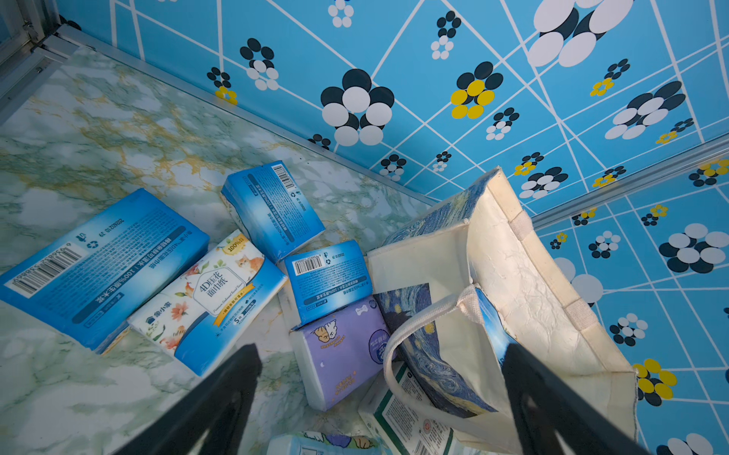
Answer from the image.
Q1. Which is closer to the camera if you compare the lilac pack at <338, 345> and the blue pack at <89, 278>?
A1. The blue pack

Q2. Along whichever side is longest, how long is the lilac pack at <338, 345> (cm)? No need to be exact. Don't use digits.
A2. Fourteen centimetres

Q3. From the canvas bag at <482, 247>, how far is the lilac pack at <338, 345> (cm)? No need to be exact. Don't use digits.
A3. Twenty-seven centimetres

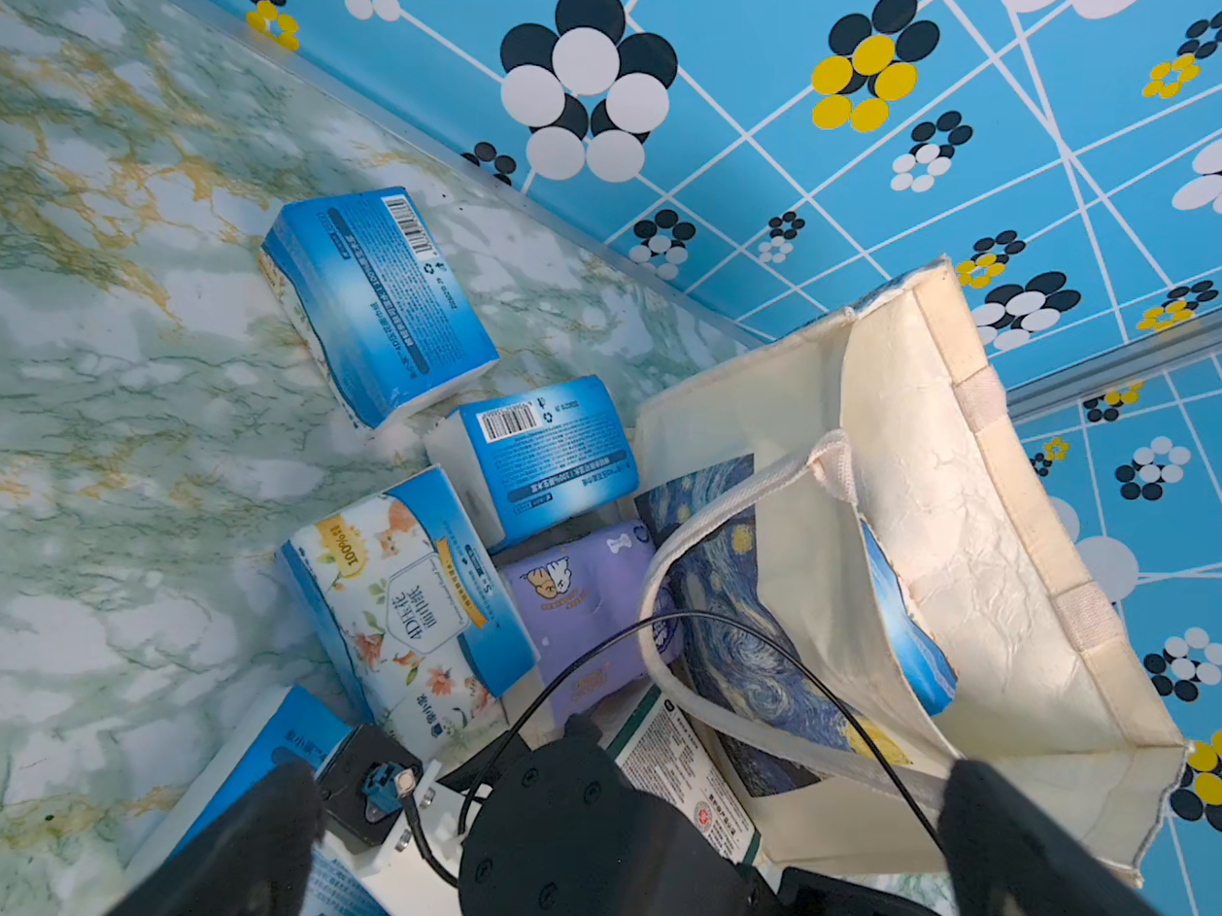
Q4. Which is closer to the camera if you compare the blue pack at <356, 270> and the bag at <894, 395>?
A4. The blue pack

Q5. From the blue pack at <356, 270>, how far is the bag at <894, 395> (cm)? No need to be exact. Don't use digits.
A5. Thirty-seven centimetres

